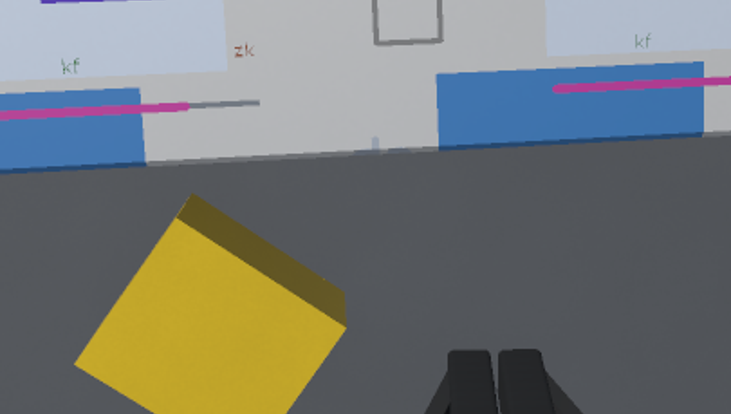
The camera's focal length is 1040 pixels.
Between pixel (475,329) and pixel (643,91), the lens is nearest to pixel (643,91).
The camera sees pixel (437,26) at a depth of 13.1 cm.
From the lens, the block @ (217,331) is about 18.9 cm away.
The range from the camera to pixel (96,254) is 20.8 cm.
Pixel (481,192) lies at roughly 20.8 cm from the camera.
